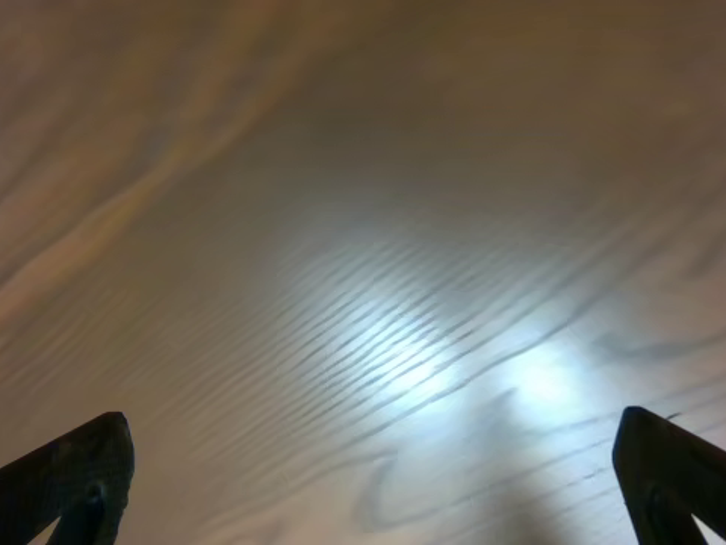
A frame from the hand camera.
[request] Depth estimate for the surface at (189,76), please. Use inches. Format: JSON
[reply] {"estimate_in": 8.0}
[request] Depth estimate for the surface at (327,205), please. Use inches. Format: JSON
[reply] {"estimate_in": 8.7}
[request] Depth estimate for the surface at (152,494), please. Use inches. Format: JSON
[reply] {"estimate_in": 11.6}
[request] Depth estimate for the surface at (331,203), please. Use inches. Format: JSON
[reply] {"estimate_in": 8.6}
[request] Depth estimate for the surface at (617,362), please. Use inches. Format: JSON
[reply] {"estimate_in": 9.5}
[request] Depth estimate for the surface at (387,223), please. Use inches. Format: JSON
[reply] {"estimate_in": 8.7}
